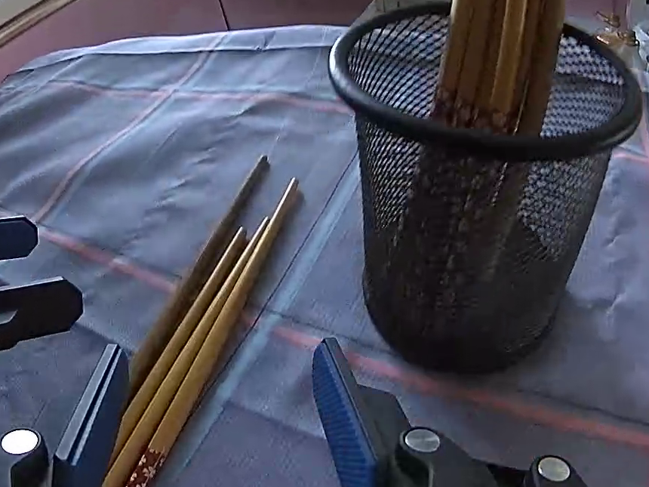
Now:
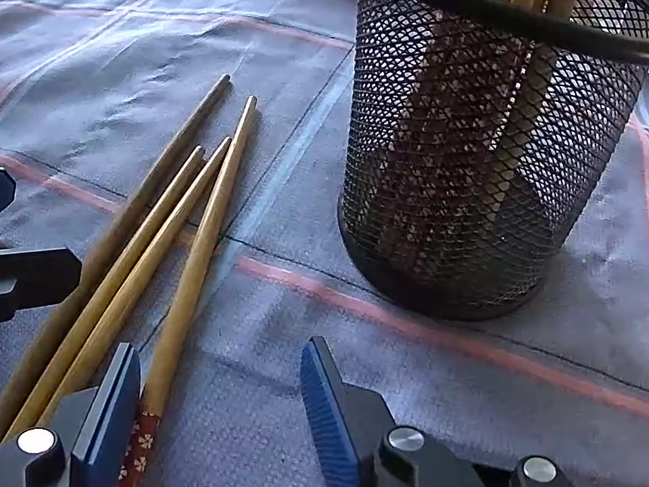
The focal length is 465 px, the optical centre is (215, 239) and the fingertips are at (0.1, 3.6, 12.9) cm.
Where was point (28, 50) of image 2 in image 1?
[83, 134]
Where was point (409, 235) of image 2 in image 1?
[419, 301]
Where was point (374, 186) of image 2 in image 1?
[388, 259]
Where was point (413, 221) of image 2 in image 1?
[422, 289]
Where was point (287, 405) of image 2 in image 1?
[317, 454]
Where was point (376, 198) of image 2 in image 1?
[390, 269]
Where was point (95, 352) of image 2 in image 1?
[157, 414]
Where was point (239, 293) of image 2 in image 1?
[276, 359]
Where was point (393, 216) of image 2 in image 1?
[405, 285]
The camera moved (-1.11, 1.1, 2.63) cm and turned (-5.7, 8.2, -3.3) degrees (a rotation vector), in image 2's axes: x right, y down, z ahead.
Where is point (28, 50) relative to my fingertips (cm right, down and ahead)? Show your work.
Match in image 1: (83, 134)
Lens distortion: too large to triangulate
Estimated depth ≈ 27.9 cm
Right of the camera ≈ -12.8 cm
Down from the camera ≈ -12.9 cm
Offset = (right, down, depth) − fingertips = (-12.8, -12.9, 27.9) − (0.1, 3.6, 12.9) = (-12.9, -16.5, 15.0) cm
Would closing now pinch that exact spot? no
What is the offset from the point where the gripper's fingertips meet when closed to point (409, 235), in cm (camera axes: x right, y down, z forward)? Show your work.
Match in image 1: (419, 301)
Lens distortion: significant, but it mostly cancels in the depth
Corrected for the turn = (419, 301) rotated by (5.7, -8.2, 3.3) degrees = (340, 262)
Disparity in x = 340 − 409 = -69 px
Pixels from centre = 340 − 215 = 125 px
Depth = (focal length × move right − pixels from centre × move ahead) ÷ disparity = (465 × (-1.11) − 125 × 2.63) ÷ (-69) = (-516.15 − 328.75) ÷ (-69) = -844.9 ÷ (-69) = 12.2 cm
Right of the camera ≈ 5.4 cm
Down from the camera ≈ -0.1 cm
Offset = (right, down, depth) − fingertips = (5.4, -0.1, 12.2) − (0.1, 3.6, 12.9) = (5.3, -3.7, -0.7) cm
Would closing now pinch that exact spot? no
